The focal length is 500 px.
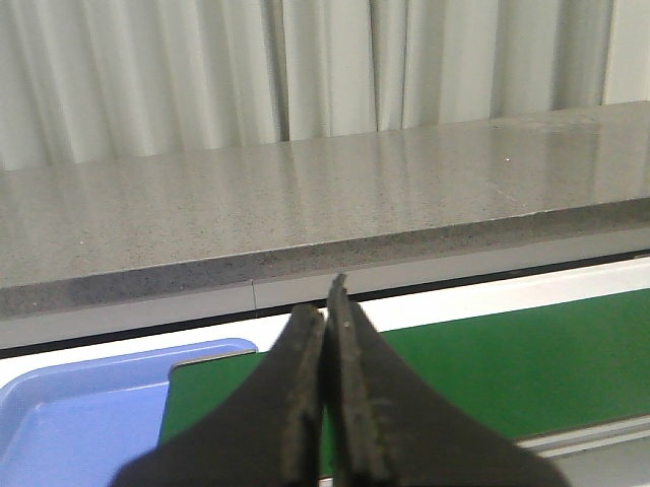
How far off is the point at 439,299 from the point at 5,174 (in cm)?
101.2

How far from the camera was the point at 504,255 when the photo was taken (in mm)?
680

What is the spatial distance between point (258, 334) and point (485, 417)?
0.31 meters

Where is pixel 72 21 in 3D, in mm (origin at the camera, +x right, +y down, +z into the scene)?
(-529, -417, 1049)

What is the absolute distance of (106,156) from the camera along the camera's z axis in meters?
1.18

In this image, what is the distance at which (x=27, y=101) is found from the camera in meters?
1.11

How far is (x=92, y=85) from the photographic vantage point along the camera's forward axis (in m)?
1.11

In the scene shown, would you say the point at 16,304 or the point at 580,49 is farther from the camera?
the point at 580,49

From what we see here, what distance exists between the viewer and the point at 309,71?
46.52 inches

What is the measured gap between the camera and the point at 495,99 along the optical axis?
4.166 feet

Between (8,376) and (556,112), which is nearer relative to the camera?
(8,376)

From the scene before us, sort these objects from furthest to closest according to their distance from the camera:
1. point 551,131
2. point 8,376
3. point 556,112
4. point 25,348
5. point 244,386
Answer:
1. point 556,112
2. point 551,131
3. point 25,348
4. point 8,376
5. point 244,386

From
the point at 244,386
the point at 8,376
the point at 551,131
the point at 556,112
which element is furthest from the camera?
the point at 556,112

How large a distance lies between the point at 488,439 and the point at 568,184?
76.0 cm

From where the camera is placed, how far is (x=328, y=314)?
0.12 metres

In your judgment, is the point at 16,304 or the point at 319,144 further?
the point at 319,144

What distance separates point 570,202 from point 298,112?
702 millimetres

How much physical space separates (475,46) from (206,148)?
2.275 ft

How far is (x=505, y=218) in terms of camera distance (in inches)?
25.52

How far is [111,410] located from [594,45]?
4.314 feet

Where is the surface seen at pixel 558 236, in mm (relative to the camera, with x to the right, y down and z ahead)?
(312, 21, 674)

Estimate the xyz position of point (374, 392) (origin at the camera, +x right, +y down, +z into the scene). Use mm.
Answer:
(8, 27, 78)

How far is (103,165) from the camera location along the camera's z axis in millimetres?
1134
